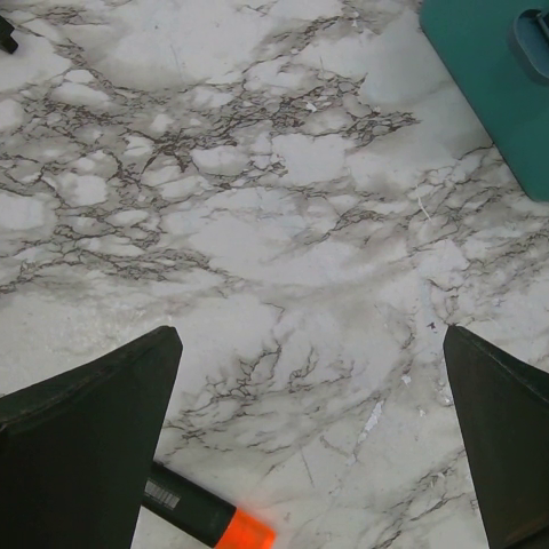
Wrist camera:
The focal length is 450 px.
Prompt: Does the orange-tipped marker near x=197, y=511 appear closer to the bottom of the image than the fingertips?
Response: Yes.

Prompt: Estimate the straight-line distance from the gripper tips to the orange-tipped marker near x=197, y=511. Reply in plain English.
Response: About 200 mm straight-line.

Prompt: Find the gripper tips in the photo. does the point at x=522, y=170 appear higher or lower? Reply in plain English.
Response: The point at x=522, y=170 is higher in the photo.

